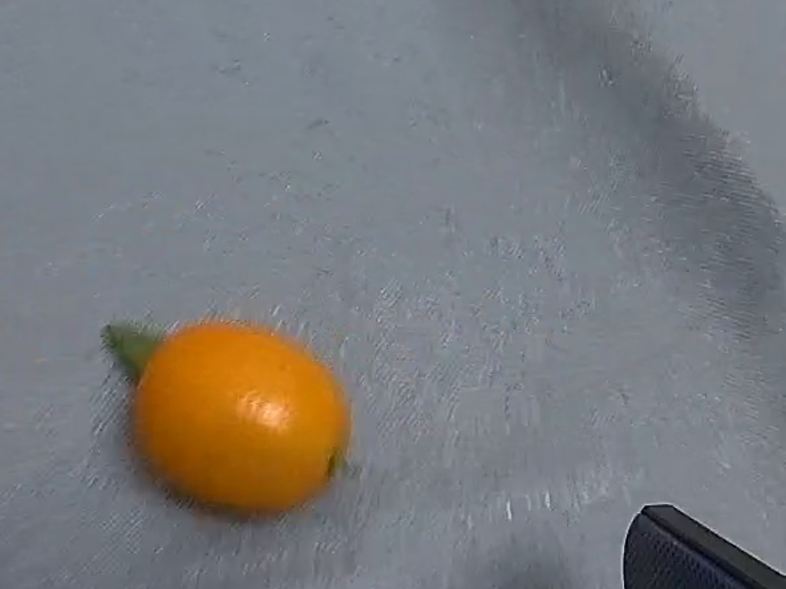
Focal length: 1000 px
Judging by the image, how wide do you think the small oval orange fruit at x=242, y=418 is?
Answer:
4.1 cm.
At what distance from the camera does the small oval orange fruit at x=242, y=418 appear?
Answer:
17.7 cm.
